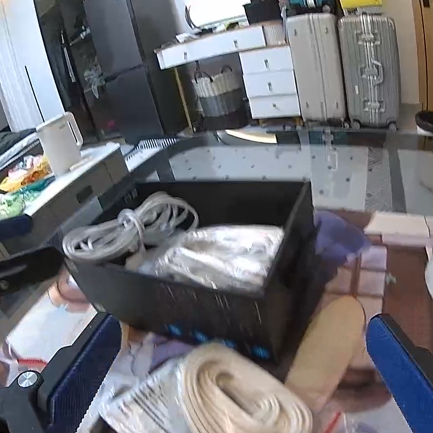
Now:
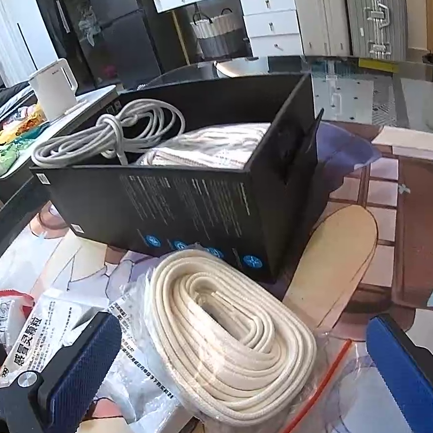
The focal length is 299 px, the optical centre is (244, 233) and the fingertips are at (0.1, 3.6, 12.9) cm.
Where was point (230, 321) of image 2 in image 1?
[245, 402]
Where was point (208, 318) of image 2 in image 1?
[228, 400]
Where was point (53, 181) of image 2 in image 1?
[83, 271]
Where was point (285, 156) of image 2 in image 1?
[289, 264]
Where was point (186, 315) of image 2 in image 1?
[211, 398]
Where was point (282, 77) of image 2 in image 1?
[286, 183]
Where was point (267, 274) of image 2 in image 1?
[272, 361]
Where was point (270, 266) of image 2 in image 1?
[275, 354]
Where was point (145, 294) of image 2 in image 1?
[177, 382]
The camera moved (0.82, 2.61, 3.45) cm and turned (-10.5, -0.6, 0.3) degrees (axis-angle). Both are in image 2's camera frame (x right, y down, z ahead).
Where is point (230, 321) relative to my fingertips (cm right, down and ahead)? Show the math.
In image 1: (245, 402)
Lens distortion: large, but it has little effect on this depth
Without the rotation = (245, 402) rotated by (10.5, 0.6, -0.3) degrees = (249, 336)
Disparity in x = 249 − 230 = 19 px
Pixels from centre = 249 − 244 = 5 px
Depth = (focal length × move right − pixels from centre × move ahead) / disparity = (299 × 0.82 − 5 × 3.45) / 19 = (245.18 − 17.25) / 19 = 227.93 / 19 = 12.0 cm
Right of the camera ≈ -0.6 cm
Down from the camera ≈ 3.7 cm
From the fingertips = (right, down, depth) − fingertips = (-0.6, 3.7, 12.0) − (0.1, 3.6, 12.9) = (-0.7, 0.1, -0.9) cm
Between the fingers? yes
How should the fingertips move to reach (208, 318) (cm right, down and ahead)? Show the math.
In image 1: (228, 400)
Lens distortion: large, but it has little effect on this depth
Without the rotation = (228, 400) rotated by (10.5, 0.6, -0.3) degrees = (233, 334)
Disparity in x = 233 − 208 = 25 px
Pixels from centre = 233 − 244 = -11 px
Depth = (focal length × move right − pixels from centre × move ahead) / disparity = (299 × 0.82 − (-11) × 3.45) / 25 = (245.18 − (-37.95)) / 25 = 283.13 / 25 = 11.3 cm
Right of the camera = (x − centre x) × depth / focal length = (208 − 244) × 11.3 / 299 = -1.4 cm
Down from the camera = (y − centre y) × depth / focal length = (318 − 233) × 11.3 / 299 = 3.2 cm
From the fingertips = (right, down, depth) − fingertips = (-1.4, 3.2, 11.3) − (0.1, 3.6, 12.9) = (-1.5, -0.4, -1.6) cm
Between the fingers? yes
